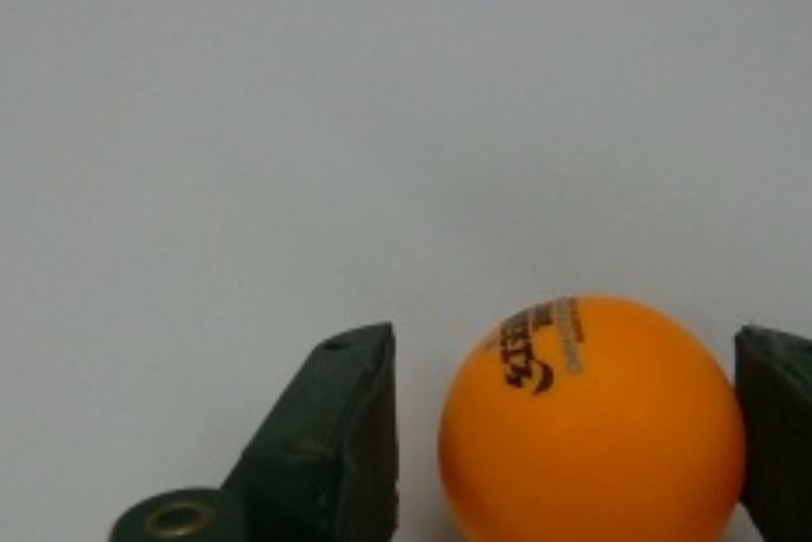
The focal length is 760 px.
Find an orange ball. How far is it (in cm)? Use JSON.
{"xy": [589, 449], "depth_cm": 7.5}
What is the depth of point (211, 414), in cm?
12.6
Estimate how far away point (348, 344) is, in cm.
9.4
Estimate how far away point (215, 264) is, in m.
0.139
